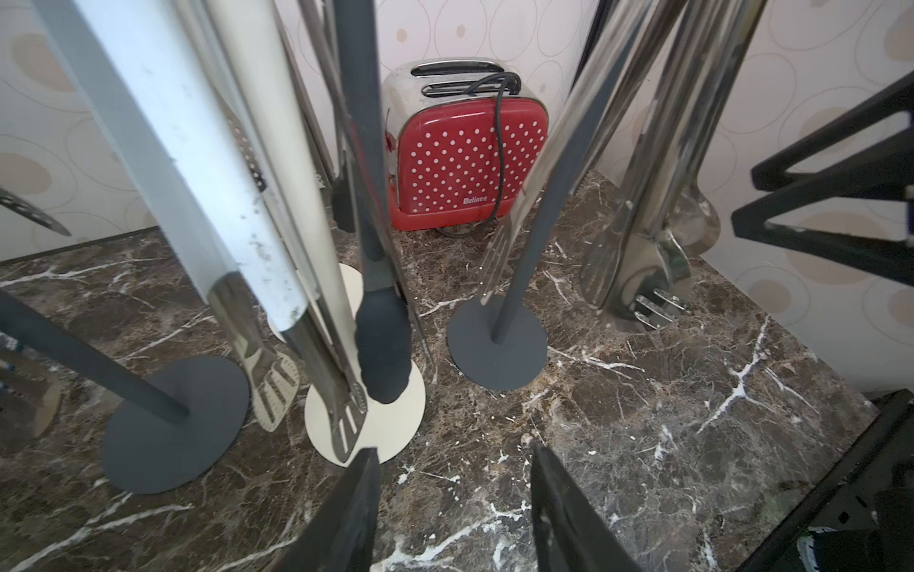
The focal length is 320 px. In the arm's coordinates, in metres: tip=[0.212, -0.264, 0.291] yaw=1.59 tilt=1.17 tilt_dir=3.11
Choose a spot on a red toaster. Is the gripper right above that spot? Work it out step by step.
Red toaster: pixel (439, 124)
Where the gripper would land: (423, 540)
Offset right in the image ~ -0.006 m (measured parallel to the ground, though from here the point appears right of the landing spot)
Offset up in the image ~ 0.411 m
Image right, in the arm's axes = (cos(yaw), sin(yaw)) = (cos(1.59), sin(1.59)) = (-0.019, 1.000)
Image up, in the arm's axes = (-sin(yaw), cos(yaw)) = (-1.000, -0.019)
Move = offset right * image right + offset up * image up = -0.006 * (-0.019, 1.000) + 0.411 * (-1.000, -0.019) = (-0.411, -0.014) m
Target = tip + move = (0.212, -0.264) + (-0.411, -0.014) = (-0.199, -0.278) m
Distance to move = sqrt((-0.411)**2 + (-0.014)**2) = 0.411 m
Lined up (within 0.02 m)? 0.411 >= 0.02, so no
